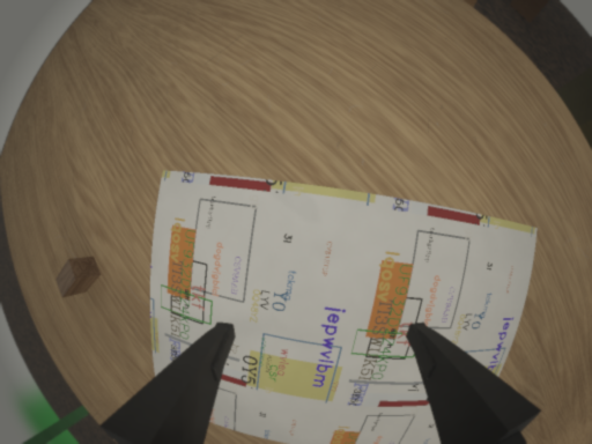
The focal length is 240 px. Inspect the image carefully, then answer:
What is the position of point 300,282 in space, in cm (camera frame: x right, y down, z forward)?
(0.2, 3.7, 14.3)

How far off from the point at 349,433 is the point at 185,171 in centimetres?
23.9

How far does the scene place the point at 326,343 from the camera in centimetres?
14.0

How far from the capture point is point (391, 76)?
139mm

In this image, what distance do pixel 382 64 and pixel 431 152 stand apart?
74 mm

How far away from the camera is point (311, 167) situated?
0.144 metres

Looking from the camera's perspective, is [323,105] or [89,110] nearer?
[323,105]

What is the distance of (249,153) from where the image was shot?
149mm

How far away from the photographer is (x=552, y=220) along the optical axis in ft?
0.386

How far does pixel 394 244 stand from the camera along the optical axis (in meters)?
0.136

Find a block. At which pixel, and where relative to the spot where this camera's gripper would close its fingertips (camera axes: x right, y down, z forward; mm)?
(78, 275), offset (-198, -6, 39)

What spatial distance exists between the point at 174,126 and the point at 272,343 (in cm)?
17.4

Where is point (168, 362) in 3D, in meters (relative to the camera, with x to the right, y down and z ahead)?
(-0.106, 0.117, 0.154)

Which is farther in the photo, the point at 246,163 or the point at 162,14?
the point at 162,14

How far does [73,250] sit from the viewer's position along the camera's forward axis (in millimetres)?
173

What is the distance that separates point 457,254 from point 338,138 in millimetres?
109

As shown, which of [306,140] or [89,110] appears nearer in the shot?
[306,140]

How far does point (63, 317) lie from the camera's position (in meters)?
0.177
